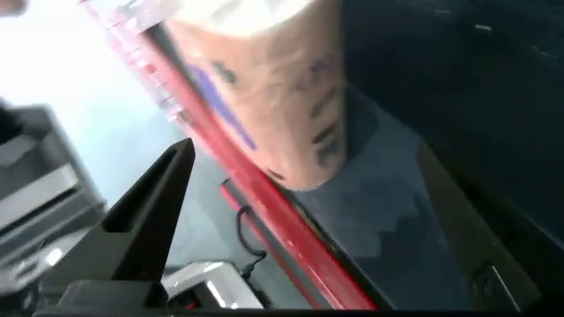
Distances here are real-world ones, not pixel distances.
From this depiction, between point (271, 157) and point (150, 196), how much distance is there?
131mm

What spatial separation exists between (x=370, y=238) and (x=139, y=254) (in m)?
0.217

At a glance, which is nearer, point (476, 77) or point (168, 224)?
point (168, 224)

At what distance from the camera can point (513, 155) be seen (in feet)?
0.847

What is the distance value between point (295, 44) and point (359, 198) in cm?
17.8

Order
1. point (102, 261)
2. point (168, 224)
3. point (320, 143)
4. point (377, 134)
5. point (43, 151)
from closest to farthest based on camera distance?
1. point (102, 261)
2. point (168, 224)
3. point (320, 143)
4. point (377, 134)
5. point (43, 151)

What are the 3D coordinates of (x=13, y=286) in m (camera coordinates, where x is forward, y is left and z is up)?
(0.367, 0.343, -0.165)

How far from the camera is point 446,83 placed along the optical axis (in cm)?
30.4

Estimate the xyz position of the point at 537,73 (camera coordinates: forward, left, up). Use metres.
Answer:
(0.283, -0.253, 0.084)

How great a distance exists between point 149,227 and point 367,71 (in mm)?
310

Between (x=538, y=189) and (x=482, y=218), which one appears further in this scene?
(x=538, y=189)

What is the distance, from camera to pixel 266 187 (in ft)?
0.947

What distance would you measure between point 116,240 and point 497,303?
100 millimetres

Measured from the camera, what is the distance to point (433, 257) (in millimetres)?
239

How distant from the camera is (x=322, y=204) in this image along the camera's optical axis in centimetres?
27.5

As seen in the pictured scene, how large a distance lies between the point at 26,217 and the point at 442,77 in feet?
1.883

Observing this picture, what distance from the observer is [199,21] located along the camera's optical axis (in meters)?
0.138

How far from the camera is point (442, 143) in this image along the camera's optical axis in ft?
0.906

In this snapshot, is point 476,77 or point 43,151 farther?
point 43,151

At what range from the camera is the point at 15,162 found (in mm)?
485

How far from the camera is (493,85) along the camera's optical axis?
290 mm

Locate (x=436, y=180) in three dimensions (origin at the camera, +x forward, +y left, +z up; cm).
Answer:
(10.6, -5.7, -0.8)

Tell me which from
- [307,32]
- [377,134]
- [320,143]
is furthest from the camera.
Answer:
[377,134]
